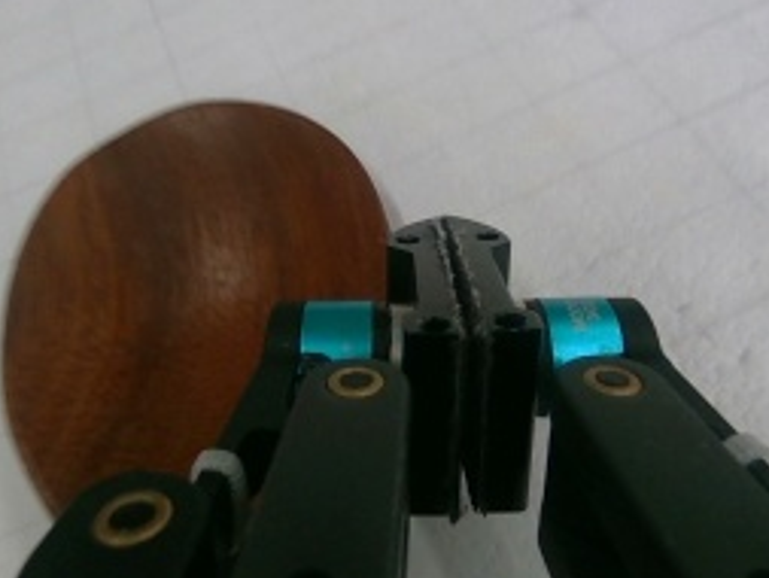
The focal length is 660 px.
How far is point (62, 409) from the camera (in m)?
0.112
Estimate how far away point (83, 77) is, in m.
0.173
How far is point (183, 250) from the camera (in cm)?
12.1
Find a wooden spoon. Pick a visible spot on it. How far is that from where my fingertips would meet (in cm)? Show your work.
Where the fingertips would meet: at (425, 290), depth ~ 11.2 cm
Wooden spoon: at (214, 217), depth ~ 12.3 cm
Forward = object depth - fingertip depth = 12.3 - 11.2 = 1.1 cm
Right of the fingertips ~ -3.9 cm
Down from the fingertips ~ -1.3 cm
Straight-line distance = sqrt(forward**2 + right**2 + down**2) = sqrt(1.1**2 + (-3.9)**2 + (-1.3)**2) = 4.3 cm
